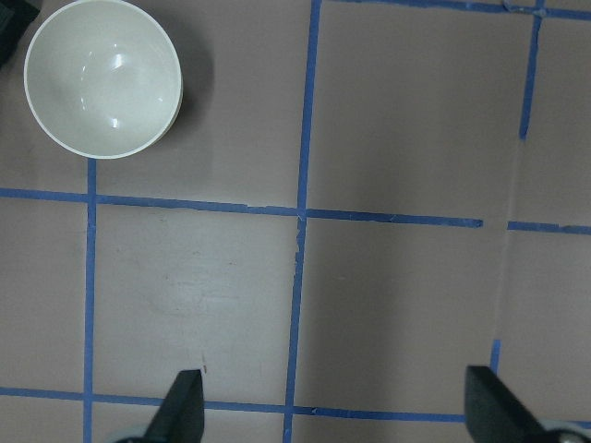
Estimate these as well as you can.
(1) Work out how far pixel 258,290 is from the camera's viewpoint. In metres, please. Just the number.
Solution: 0.507
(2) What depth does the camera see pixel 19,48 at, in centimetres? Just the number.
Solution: 47.2
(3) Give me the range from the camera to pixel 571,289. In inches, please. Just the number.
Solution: 20.1
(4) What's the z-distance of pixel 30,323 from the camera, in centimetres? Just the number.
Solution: 51.2
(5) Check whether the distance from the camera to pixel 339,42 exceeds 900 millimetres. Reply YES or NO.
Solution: NO
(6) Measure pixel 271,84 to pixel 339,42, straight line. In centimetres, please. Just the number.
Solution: 8.6
